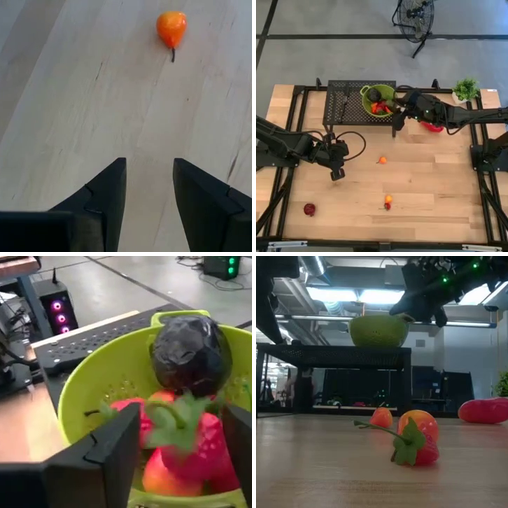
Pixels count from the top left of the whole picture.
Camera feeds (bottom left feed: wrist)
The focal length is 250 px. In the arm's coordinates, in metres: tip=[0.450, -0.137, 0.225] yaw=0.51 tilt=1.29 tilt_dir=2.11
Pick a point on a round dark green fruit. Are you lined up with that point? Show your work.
Round dark green fruit: at (190, 352)
Where the gripper would land if it went straight down: (186, 436)
Gap right in the image ≈ 0.008 m
Gap up in the image ≈ 0.062 m
Image right, in the arm's axes = (cos(yaw), sin(yaw)) = (cos(0.51), sin(0.51)) = (0.873, 0.488)
Image up, in the arm's axes = (-sin(yaw), cos(yaw)) = (-0.488, 0.873)
Move = gap right × image right + gap up × image up = 0.008 × (0.873, 0.488) + 0.062 × (-0.488, 0.873) = (-0.023, 0.058) m
Goal = tip + move = (0.450, -0.137) + (-0.023, 0.058) = (0.427, -0.079) m
Length of the move = √((-0.023)² + 0.058²) = 0.062 m
Lined up (within 0.02 m)? 0.062 ≥ 0.02, so no
